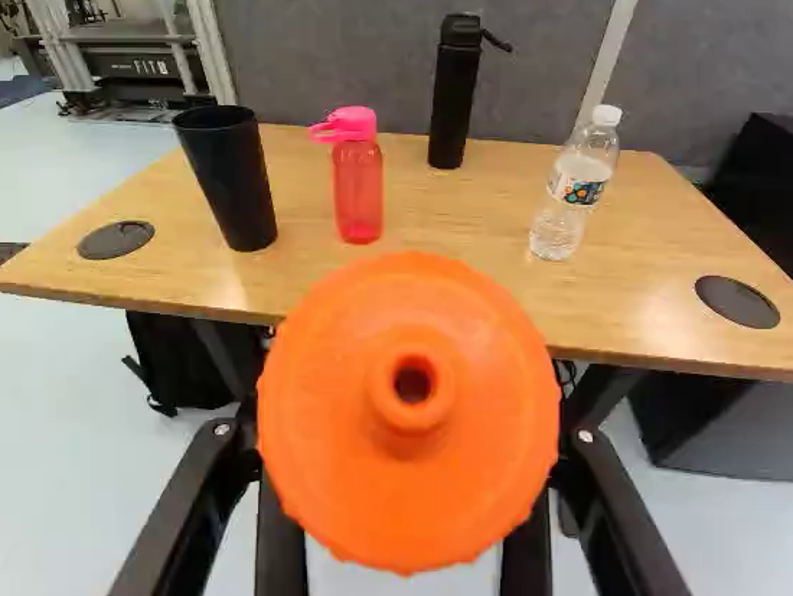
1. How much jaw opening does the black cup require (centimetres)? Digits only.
7.7
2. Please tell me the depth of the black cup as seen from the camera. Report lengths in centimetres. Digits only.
39.6
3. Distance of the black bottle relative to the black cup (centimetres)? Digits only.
40.5
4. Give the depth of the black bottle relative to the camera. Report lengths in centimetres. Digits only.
59.4
